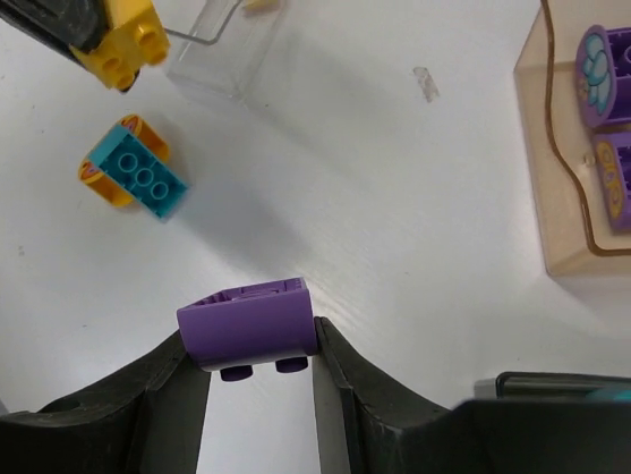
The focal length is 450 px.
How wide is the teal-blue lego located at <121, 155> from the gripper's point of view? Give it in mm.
approx. 30mm

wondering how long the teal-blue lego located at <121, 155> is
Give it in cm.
approx. 6.8cm

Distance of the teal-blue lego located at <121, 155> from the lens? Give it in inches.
approx. 11.4in

